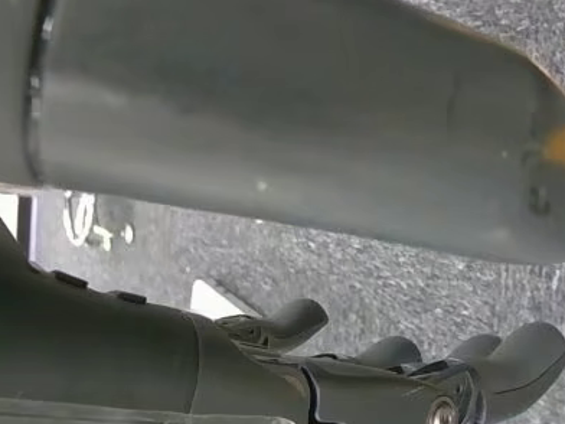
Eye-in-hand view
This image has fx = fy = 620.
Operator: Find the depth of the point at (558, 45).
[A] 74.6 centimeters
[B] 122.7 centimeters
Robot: A
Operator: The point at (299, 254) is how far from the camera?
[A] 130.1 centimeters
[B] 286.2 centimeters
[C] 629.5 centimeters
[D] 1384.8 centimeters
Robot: A
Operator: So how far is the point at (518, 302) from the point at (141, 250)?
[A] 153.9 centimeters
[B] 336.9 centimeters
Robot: A
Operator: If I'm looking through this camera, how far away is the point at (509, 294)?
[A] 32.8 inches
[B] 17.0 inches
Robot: A
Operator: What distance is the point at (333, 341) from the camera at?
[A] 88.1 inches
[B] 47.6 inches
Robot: B
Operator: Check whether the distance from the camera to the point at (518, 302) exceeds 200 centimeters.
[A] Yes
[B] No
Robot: B
